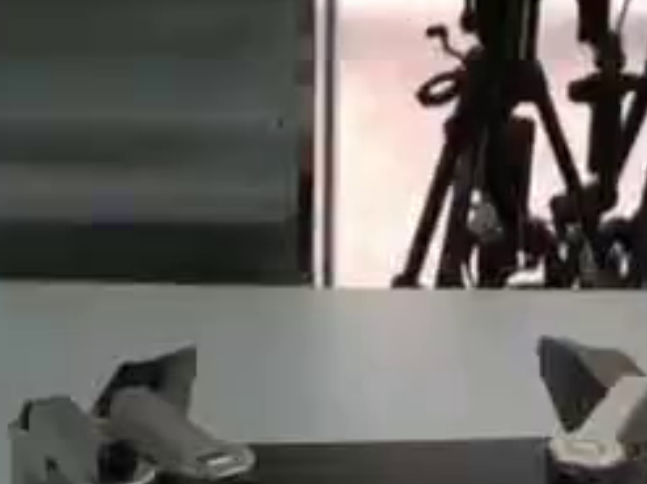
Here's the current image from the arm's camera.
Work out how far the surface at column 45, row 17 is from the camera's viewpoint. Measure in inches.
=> 52.2
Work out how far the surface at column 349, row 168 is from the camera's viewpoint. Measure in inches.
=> 56.0
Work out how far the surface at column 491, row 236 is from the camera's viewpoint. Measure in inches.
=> 41.7
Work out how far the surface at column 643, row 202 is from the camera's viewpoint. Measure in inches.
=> 44.8
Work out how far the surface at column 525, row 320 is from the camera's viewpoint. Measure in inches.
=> 19.9
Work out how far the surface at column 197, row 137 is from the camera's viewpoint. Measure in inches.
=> 51.6
